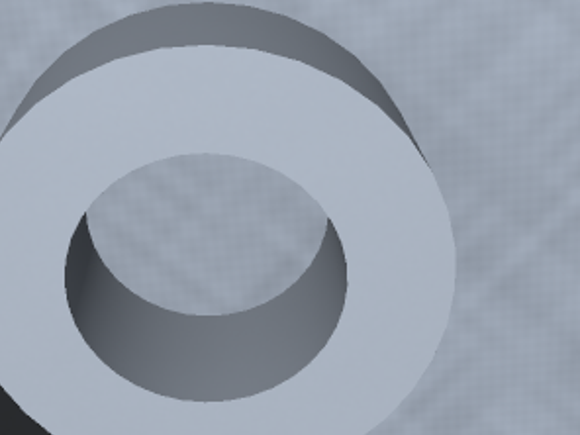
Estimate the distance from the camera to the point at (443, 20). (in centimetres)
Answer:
11.7 centimetres
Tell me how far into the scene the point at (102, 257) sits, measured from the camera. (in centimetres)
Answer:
12.8 centimetres
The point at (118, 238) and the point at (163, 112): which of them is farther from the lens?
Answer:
the point at (118, 238)
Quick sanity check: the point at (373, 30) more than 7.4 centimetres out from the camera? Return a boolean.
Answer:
true
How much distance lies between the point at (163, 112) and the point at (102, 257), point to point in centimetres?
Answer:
3.5 centimetres
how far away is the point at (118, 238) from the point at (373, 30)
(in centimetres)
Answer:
4.3 centimetres
